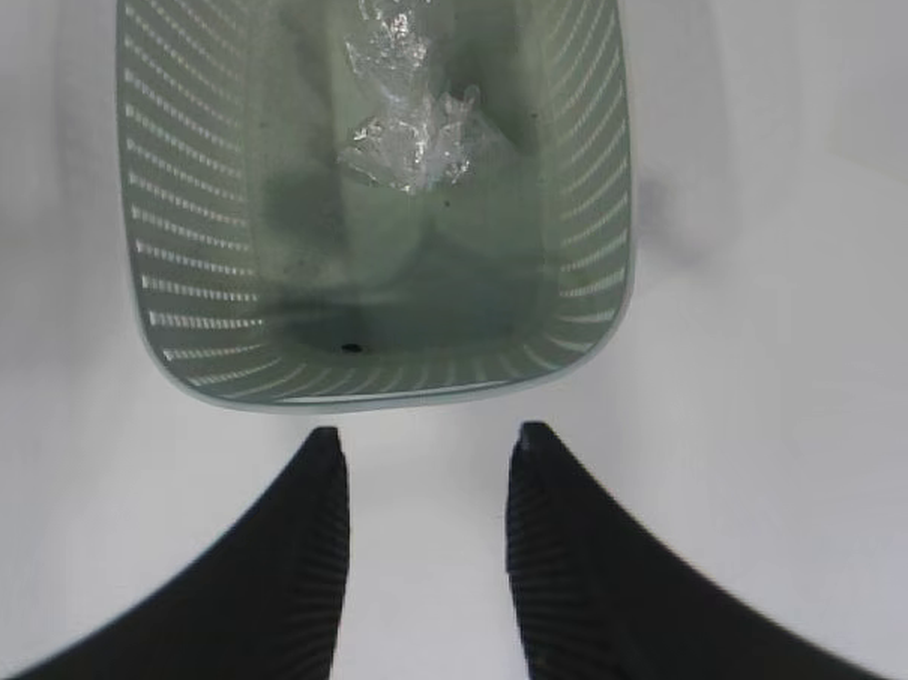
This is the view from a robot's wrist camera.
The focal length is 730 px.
the green basket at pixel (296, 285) left-right offset from the fingertips (centimetres): 5.0 left
the green basket forward distance from tips along the gripper's axis (centimetres): 18.2
